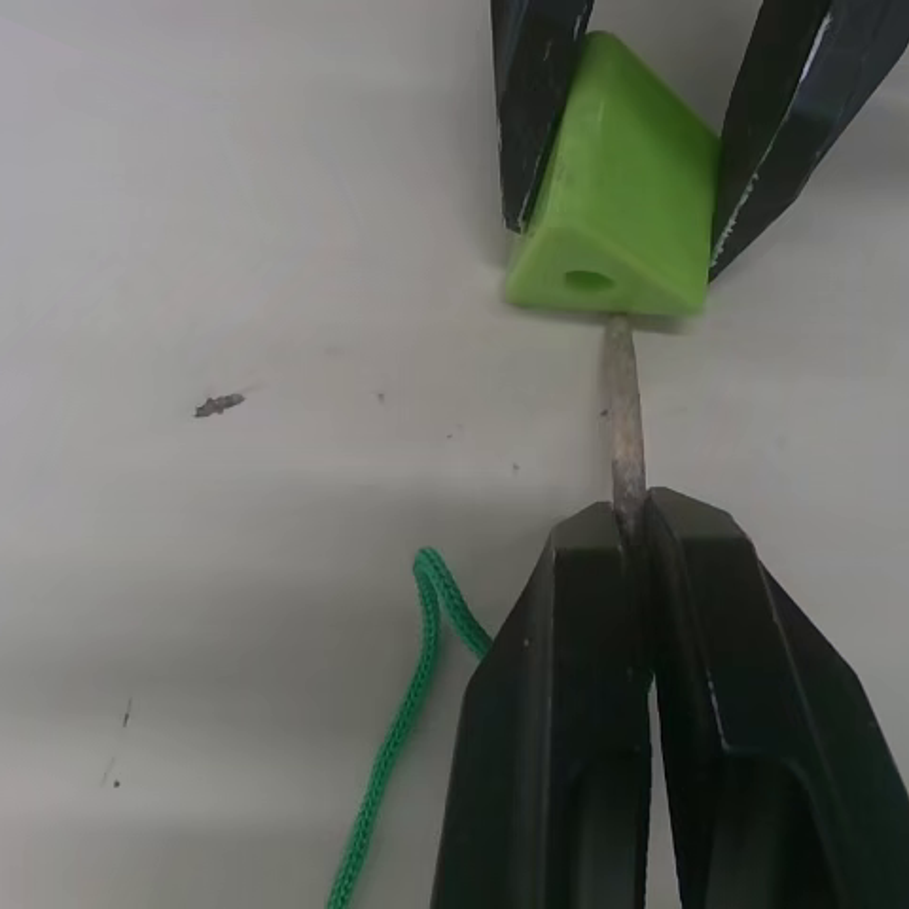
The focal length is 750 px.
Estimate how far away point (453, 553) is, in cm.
10.7
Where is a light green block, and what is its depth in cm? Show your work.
Position in the image: (614, 241)
Edges: (598, 309), (671, 92)
Apparent size = sqrt((671 - 598)**2 + (309 - 92)**2) = 229 px
Actual size ~ 3.2 cm
Distance from the camera = focal length * actual size / apparent size = 750 * 3.2 / 229 = 10.5 cm
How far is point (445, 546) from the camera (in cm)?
10.7
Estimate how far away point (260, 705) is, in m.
0.100
